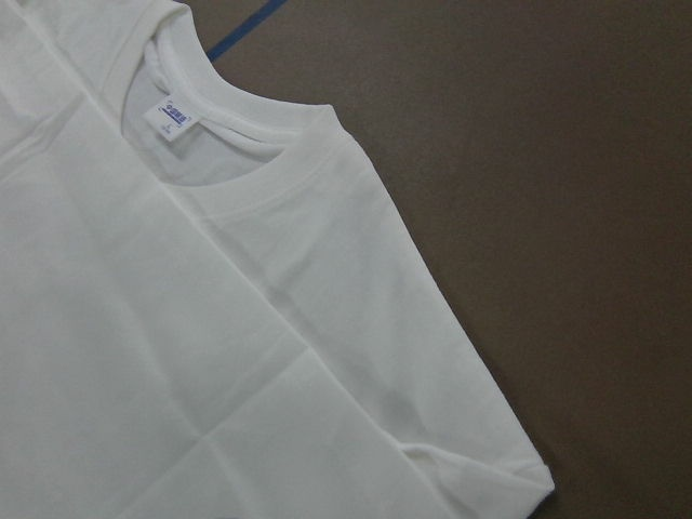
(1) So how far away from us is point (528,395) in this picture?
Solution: Point (528,395) sits about 0.205 m away.
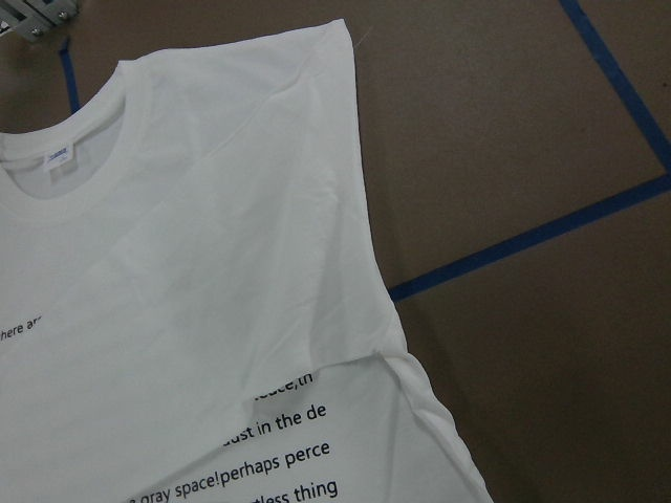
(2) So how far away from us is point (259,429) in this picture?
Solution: Point (259,429) sits about 0.324 m away.
